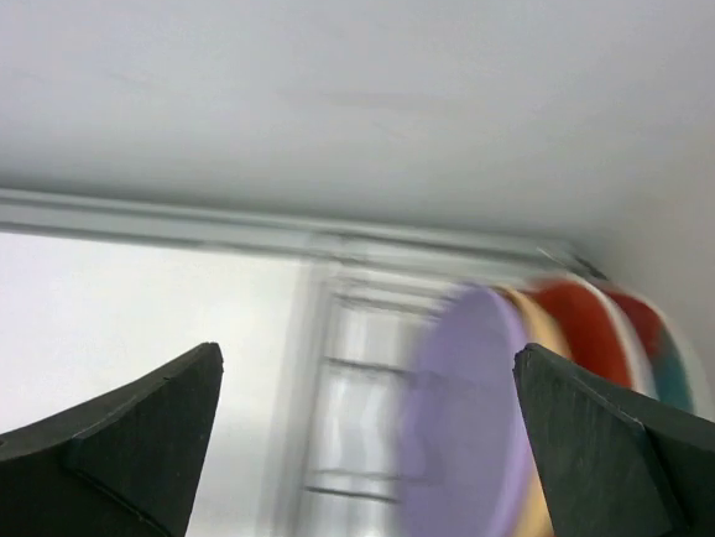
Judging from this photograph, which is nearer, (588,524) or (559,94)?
(588,524)

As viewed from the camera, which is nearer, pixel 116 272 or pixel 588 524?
pixel 588 524

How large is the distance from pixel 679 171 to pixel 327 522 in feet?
1.419

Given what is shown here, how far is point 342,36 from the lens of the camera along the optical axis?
34.9 cm

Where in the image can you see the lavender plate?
[462, 439]

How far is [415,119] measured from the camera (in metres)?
0.409

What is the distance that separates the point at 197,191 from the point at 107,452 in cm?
47.9

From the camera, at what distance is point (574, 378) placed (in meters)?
0.108

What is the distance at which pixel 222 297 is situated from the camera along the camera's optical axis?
0.489 metres

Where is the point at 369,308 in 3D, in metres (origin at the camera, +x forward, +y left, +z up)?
(0.486, -0.012, -0.040)

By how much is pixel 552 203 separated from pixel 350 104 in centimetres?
22.7

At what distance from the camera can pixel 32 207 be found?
528mm

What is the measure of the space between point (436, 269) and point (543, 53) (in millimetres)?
232

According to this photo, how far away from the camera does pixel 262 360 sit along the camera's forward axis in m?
0.460

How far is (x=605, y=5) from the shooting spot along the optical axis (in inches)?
11.92

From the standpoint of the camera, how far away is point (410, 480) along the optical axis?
39.4 centimetres

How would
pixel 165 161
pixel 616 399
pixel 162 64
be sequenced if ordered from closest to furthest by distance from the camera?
pixel 616 399 → pixel 162 64 → pixel 165 161

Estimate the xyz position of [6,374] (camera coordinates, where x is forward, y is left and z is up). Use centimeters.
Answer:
(44.7, 31.8, -9.6)
